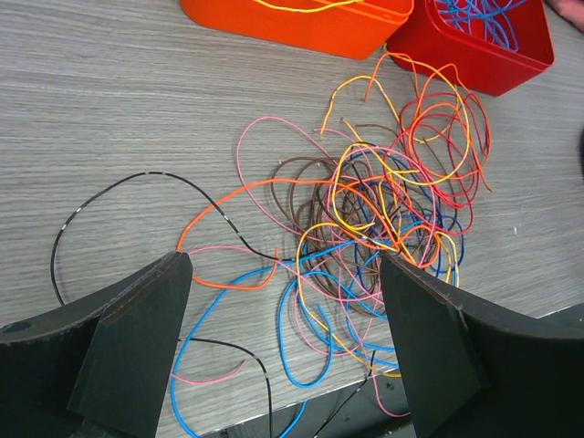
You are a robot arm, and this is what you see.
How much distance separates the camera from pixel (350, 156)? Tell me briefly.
The distance between the lens and pixel (350, 156) is 305 millimeters.
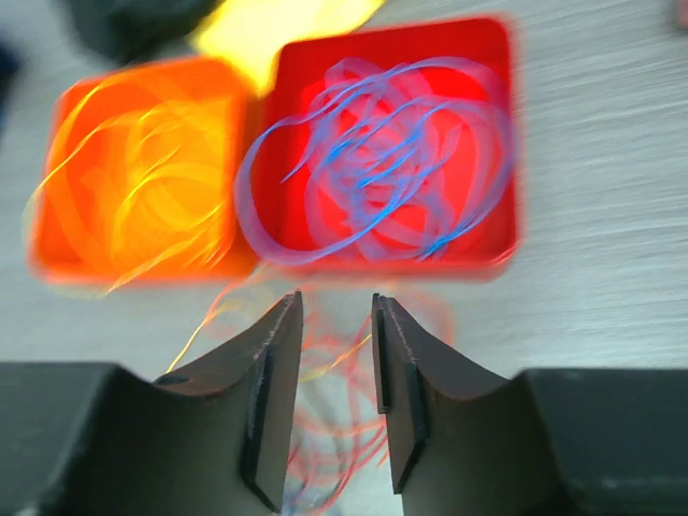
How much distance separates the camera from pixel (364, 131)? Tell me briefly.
The distance between the lens and pixel (364, 131) is 361 millimeters.
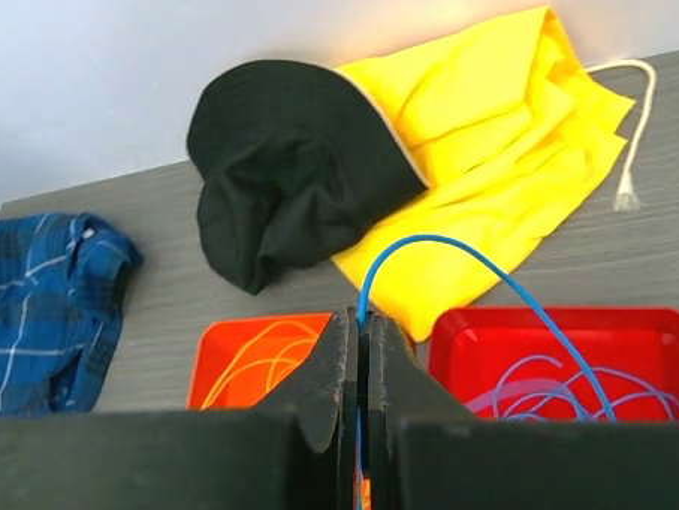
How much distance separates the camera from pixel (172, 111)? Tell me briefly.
The distance between the lens and pixel (172, 111) is 635 millimeters.
